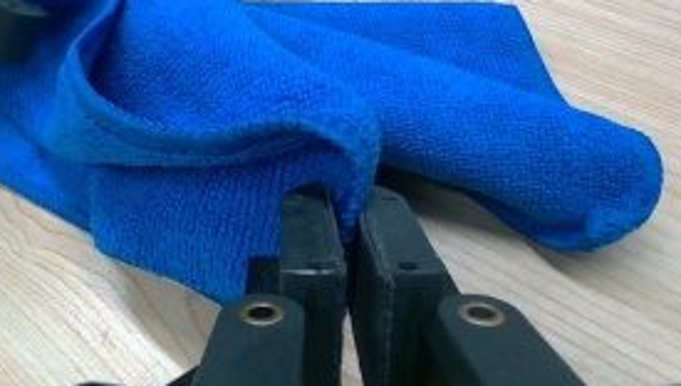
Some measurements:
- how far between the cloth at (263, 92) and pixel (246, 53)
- About 0.016m.
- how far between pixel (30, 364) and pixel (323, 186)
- About 0.102m.
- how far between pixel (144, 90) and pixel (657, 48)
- About 0.196m.
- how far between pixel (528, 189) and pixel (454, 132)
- About 0.024m.
